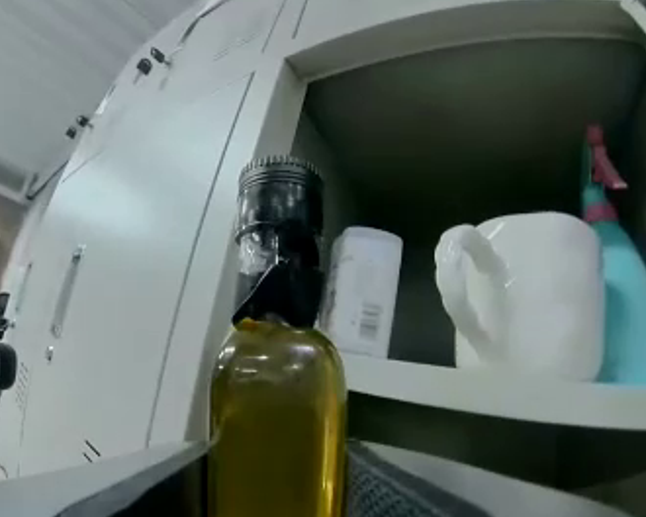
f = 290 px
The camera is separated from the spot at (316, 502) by 7.3 cm.
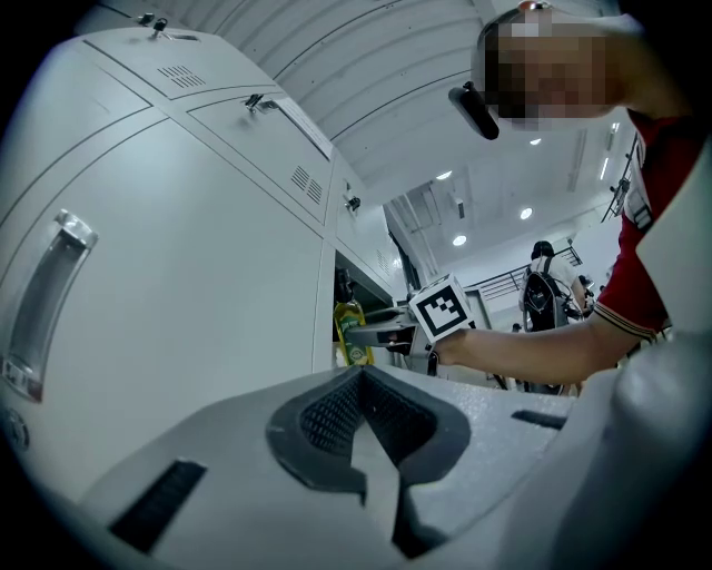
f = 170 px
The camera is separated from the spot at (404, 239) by 439.2 cm.
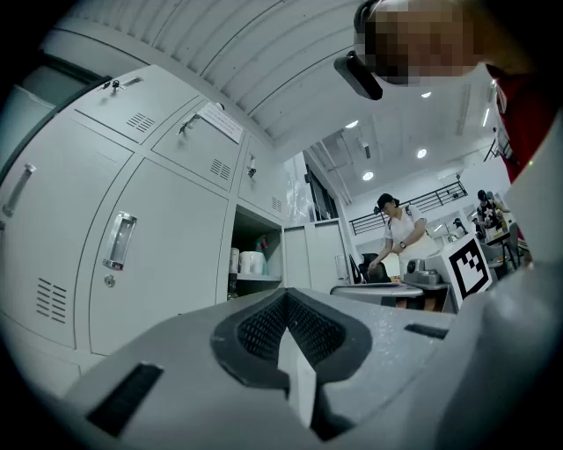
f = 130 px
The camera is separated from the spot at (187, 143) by 32.8 cm.
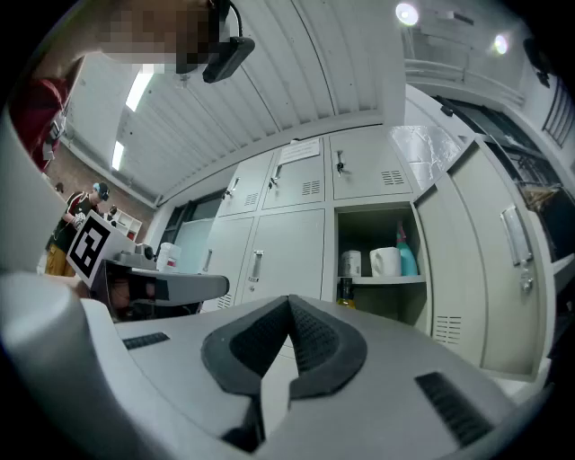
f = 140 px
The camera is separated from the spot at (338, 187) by 45.8 cm.
